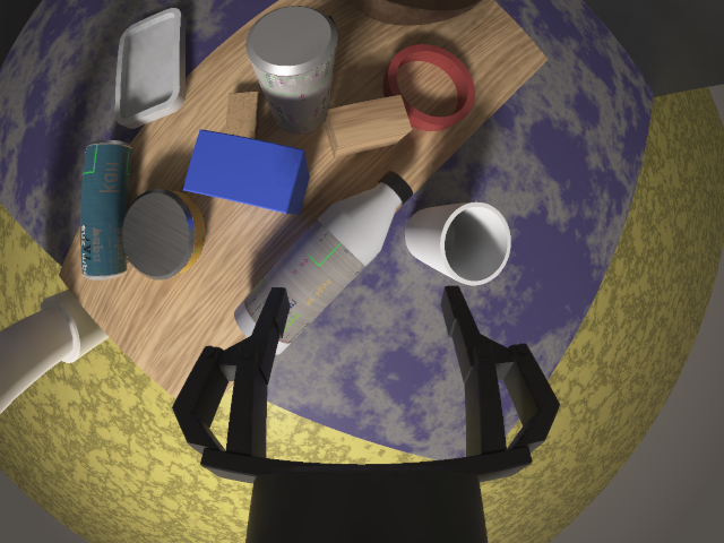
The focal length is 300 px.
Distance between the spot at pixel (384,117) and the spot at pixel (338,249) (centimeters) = 11.4 cm
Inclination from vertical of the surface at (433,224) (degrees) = 1°
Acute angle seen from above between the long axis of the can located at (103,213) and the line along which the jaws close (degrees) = 84°
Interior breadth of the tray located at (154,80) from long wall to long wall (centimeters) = 6.8 cm
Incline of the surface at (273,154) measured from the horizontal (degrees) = 0°
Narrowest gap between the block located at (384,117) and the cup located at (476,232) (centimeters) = 6.9 cm
